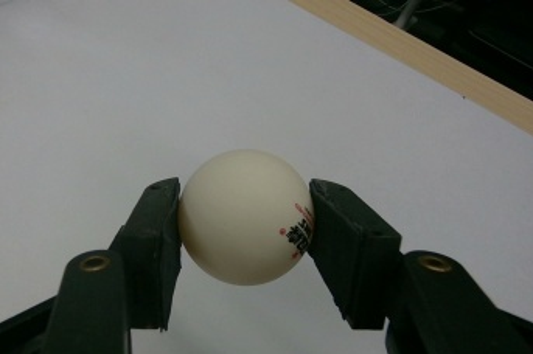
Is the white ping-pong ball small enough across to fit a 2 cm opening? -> No
